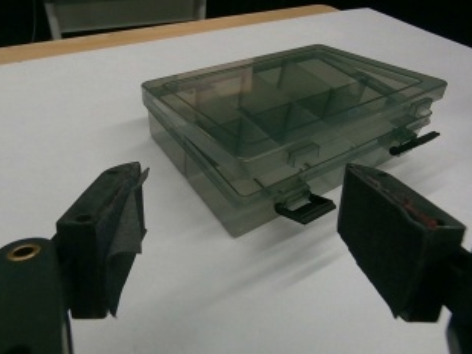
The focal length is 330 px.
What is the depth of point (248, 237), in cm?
21.4
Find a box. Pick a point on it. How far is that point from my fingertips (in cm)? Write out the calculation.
Where the fingertips would meet: pixel (237, 193), depth ≈ 11.4 cm
Box: pixel (265, 121), depth ≈ 25.8 cm
Ahead = object depth − fingertip depth = 25.8 − 11.4 = 14.4 cm
Right of the fingertips ≈ 3.3 cm
Down from the fingertips ≈ -4.6 cm
Total distance = √(ahead² + right² + down²) = √(14.4² + 3.3² + (-4.6)²) = 15.5 cm
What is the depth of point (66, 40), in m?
0.467
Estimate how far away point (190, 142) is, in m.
0.217
